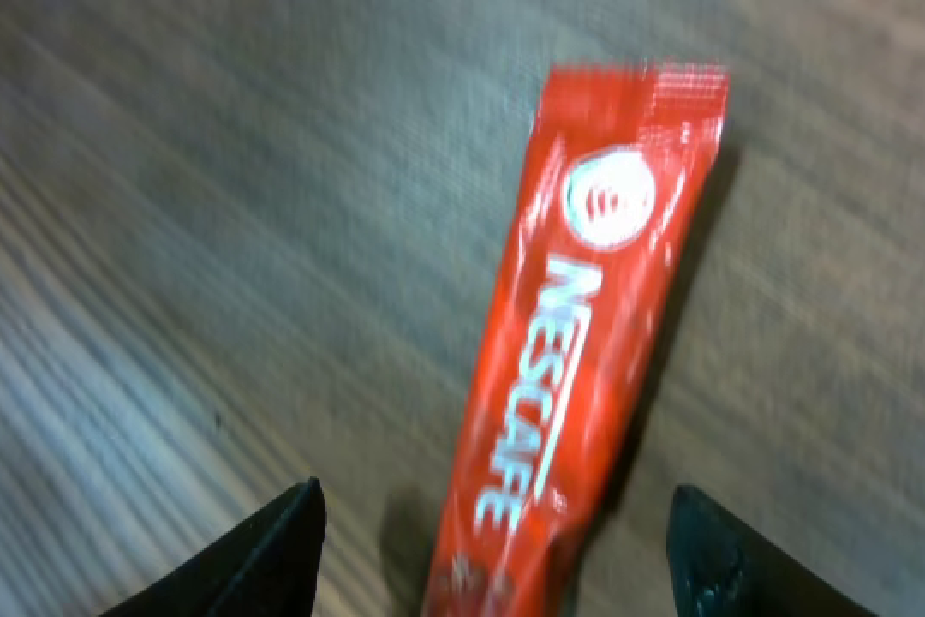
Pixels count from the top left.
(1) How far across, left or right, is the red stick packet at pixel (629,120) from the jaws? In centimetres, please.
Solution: 2.2 cm to the right
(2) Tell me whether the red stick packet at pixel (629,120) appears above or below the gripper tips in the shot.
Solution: above
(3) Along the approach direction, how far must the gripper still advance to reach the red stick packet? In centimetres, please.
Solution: 2.5 cm
